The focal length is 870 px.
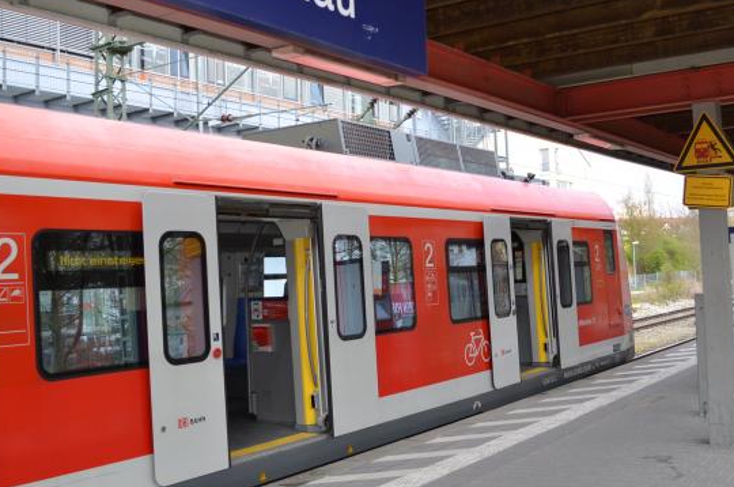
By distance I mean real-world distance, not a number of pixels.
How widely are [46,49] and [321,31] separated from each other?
22275 mm

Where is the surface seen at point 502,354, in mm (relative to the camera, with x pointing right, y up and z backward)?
(1697, -1387, -10941)

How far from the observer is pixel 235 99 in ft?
98.4

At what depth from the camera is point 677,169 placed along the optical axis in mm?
8349

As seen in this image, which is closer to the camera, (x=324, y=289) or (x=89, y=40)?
(x=324, y=289)

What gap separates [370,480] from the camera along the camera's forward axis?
732 cm

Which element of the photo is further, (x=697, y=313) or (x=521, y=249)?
(x=521, y=249)

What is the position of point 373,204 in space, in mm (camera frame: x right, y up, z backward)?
(65, 401, -9010)

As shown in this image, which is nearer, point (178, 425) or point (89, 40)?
point (178, 425)

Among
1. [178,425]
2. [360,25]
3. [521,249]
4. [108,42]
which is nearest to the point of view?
[360,25]

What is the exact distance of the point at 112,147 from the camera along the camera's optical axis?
656cm

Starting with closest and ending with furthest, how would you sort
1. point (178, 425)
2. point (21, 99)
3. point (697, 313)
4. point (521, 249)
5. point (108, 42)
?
1. point (178, 425)
2. point (697, 313)
3. point (521, 249)
4. point (108, 42)
5. point (21, 99)

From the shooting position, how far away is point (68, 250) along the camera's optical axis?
237 inches

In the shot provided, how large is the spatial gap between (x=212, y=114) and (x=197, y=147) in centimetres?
2228

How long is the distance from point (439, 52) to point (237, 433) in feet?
13.9

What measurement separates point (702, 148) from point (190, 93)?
22227 millimetres

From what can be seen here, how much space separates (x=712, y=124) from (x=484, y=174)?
4.37m

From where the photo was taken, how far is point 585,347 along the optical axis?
13.4 m

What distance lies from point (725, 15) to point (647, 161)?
338 inches

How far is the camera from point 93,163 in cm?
630

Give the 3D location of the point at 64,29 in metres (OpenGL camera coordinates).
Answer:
(-8.32, 5.90, -24.17)

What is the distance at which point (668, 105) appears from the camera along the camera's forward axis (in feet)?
34.0

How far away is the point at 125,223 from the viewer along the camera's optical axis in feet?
21.1
